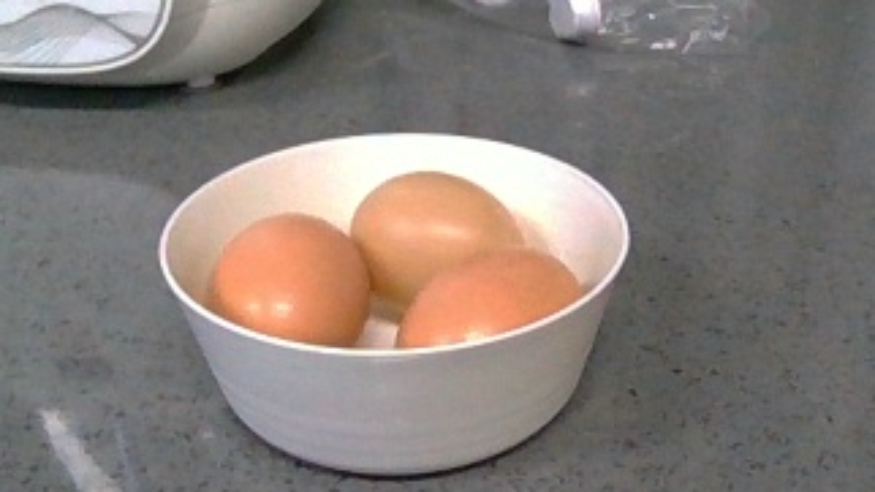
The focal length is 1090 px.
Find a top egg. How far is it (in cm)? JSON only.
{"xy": [422, 221], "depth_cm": 29.5}
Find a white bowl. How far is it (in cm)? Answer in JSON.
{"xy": [368, 406], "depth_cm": 24.2}
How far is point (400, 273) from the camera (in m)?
0.295
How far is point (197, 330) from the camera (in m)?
0.253
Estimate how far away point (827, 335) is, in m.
0.327
